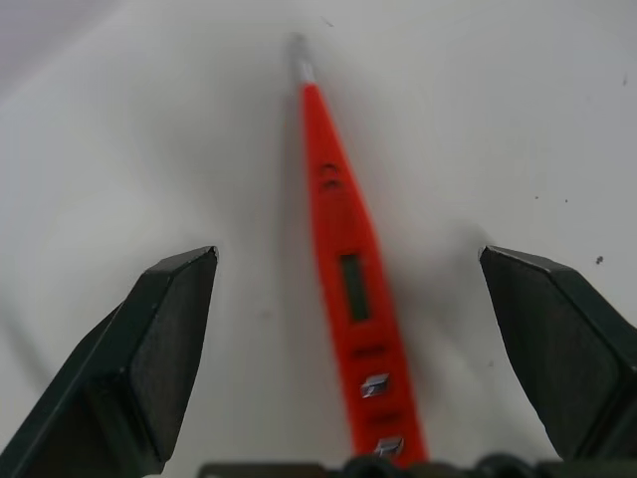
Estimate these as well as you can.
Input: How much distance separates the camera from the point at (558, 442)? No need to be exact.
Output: 7 cm
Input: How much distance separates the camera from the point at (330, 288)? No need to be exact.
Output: 10 cm
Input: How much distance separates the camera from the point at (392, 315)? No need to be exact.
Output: 10 cm
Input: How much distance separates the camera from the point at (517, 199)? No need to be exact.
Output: 11 cm
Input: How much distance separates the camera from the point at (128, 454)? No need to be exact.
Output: 6 cm
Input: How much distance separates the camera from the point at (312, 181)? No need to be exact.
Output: 10 cm
